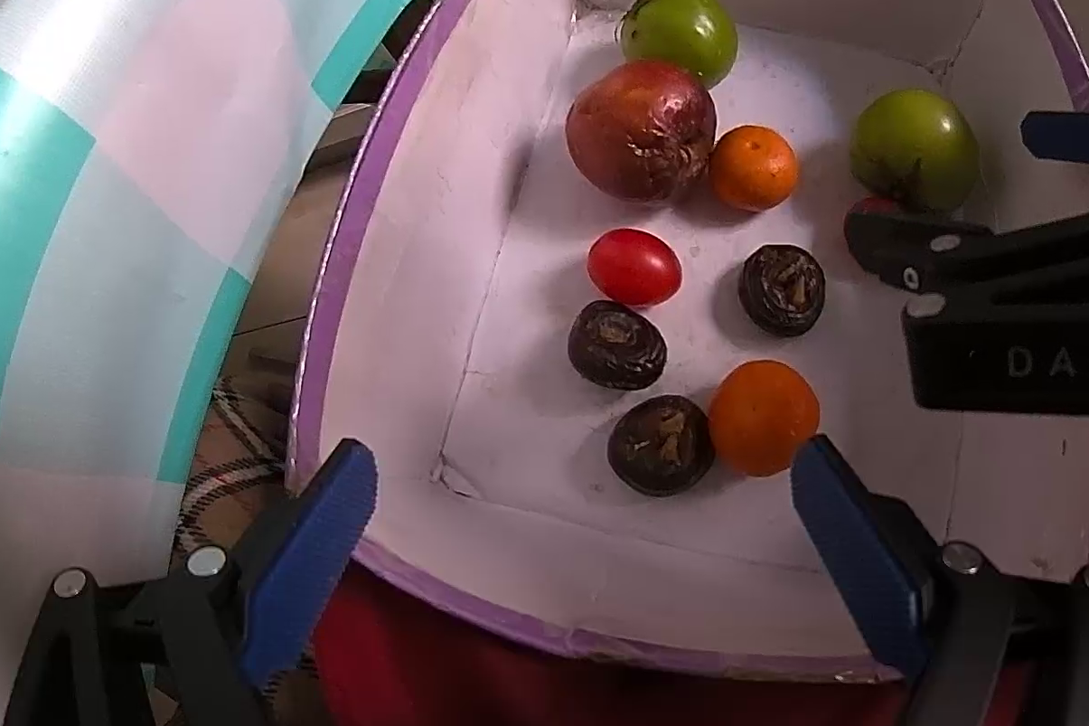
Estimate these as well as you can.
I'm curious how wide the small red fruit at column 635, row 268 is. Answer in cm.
Roughly 3.7 centimeters.
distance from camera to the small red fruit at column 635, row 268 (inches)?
8.0 inches or so.
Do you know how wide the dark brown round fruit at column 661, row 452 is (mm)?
About 36 millimeters across.
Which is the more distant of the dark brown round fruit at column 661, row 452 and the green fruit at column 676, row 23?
I'd go with the green fruit.
